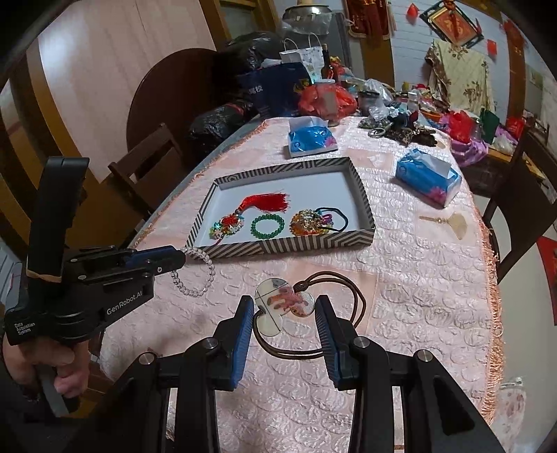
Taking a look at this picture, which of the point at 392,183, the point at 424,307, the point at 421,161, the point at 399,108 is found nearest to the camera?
the point at 424,307

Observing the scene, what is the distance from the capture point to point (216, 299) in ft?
1.076

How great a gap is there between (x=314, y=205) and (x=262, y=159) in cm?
27.6

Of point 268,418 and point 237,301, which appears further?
point 237,301

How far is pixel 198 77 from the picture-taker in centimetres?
101.5

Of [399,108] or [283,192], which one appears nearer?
[283,192]

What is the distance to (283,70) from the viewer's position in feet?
2.214

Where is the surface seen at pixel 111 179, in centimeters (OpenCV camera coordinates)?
(-71.4, -28.7, 66.8)

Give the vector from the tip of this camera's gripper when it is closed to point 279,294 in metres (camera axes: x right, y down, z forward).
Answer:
(-0.002, -0.007, 0.004)

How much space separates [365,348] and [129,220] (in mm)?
1028

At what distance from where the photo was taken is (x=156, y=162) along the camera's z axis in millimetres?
881

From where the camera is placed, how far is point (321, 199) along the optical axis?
0.418m

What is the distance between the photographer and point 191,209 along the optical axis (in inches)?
19.97

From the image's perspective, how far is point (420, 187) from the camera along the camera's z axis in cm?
36.4

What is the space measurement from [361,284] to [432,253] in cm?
14.0

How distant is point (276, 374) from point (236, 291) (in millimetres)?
144

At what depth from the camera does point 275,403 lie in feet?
0.691

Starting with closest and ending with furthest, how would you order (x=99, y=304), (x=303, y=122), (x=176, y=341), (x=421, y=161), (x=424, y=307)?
(x=99, y=304)
(x=424, y=307)
(x=176, y=341)
(x=421, y=161)
(x=303, y=122)

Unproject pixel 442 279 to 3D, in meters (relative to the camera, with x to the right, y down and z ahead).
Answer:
(0.246, 0.048, 0.254)

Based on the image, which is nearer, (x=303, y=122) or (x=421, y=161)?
(x=421, y=161)

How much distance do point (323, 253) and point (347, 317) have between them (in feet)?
0.369

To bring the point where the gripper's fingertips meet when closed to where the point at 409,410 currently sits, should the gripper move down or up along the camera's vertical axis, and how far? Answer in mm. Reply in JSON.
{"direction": "down", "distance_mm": 22}

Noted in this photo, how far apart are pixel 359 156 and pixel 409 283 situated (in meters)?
0.372

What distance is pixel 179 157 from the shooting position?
955 millimetres

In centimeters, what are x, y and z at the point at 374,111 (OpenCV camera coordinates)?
(31.4, -45.2, 56.1)

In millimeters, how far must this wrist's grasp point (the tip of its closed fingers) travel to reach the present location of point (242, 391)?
185

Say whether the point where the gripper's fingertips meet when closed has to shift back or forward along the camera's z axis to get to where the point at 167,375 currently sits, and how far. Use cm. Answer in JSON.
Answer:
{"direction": "back", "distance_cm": 6.6}
